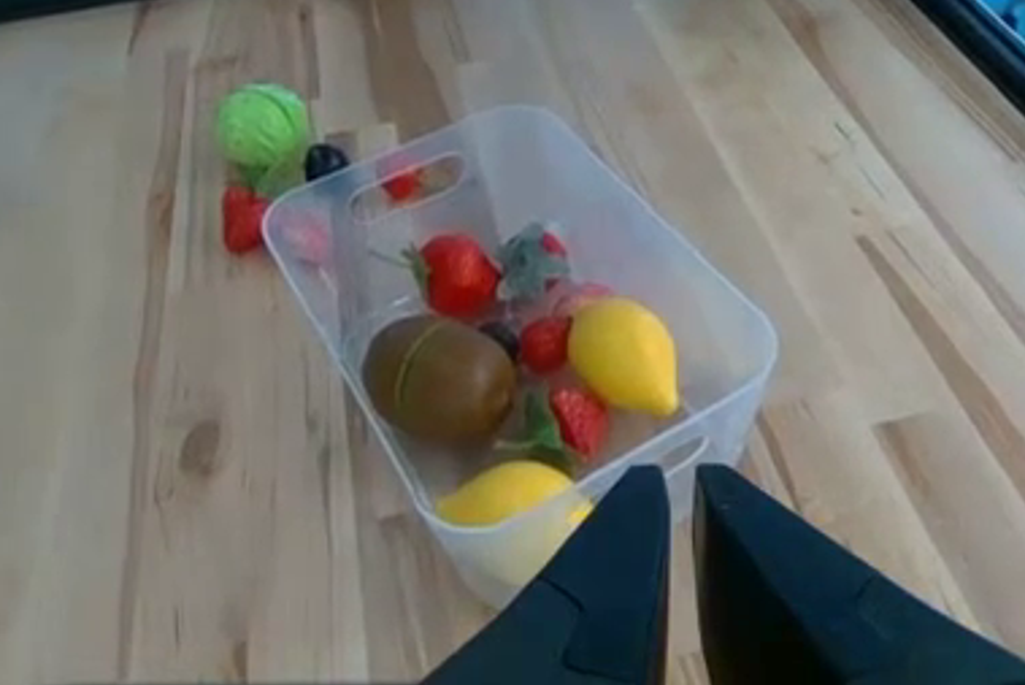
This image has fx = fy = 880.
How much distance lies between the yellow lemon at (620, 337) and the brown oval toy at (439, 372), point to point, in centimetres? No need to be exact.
~8 centimetres
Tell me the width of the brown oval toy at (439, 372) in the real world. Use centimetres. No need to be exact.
~5 centimetres
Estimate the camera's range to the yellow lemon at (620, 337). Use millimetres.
~331 millimetres
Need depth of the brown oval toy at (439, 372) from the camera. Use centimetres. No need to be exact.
~35 centimetres
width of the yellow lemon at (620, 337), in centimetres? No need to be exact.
~4 centimetres
